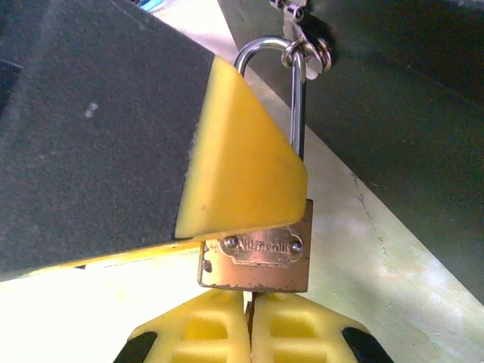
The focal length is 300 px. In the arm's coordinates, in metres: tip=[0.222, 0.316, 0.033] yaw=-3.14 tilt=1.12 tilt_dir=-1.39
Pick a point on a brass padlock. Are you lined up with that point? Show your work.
Brass padlock: at (257, 257)
Spot straight below the gripper: (249, 297)
Offset right in the image ≈ 0.012 m
Offset up in the image ≈ 0.001 m
Image right, in the arm's axes = (cos(yaw), sin(yaw)) = (cos(-3.14), sin(-3.14)) = (-1.000, -0.002)
Image up, in the arm's axes = (-sin(yaw), cos(yaw)) = (0.002, -1.000)
Move = offset right * image right + offset up * image up = 0.012 * (-1.000, -0.002) + 0.001 * (0.002, -1.000) = (-0.012, -0.001) m
Target = tip + move = (0.222, 0.316) + (-0.012, -0.001) = (0.210, 0.315) m
Distance to move = sqrt((-0.012)^2 + (-0.001)^2) = 0.012 m
Lined up (within 0.02 m)? 0.012 < 0.02, so yes
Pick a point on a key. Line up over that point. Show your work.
Key: at (250, 308)
Spot straight below the gripper: (249, 297)
Offset right in the image ≈ 0.007 m
Offset up in the image ≈ -0.008 m
Image right, in the arm's axes = (cos(yaw), sin(yaw)) = (cos(-3.14), sin(-3.14)) = (-1.000, -0.002)
Image up, in the arm's axes = (-sin(yaw), cos(yaw)) = (0.002, -1.000)
Move = offset right * image right + offset up * image up = 0.007 * (-1.000, -0.002) + (-0.008) * (0.002, -1.000) = (-0.007, 0.008) m
Target = tip + move = (0.222, 0.316) + (-0.007, 0.008) = (0.215, 0.324) m
Distance to move = sqrt((-0.007)^2 + 0.008^2) = 0.011 m
Lined up before moving (within 0.02 m)? 0.011 < 0.02, so yes
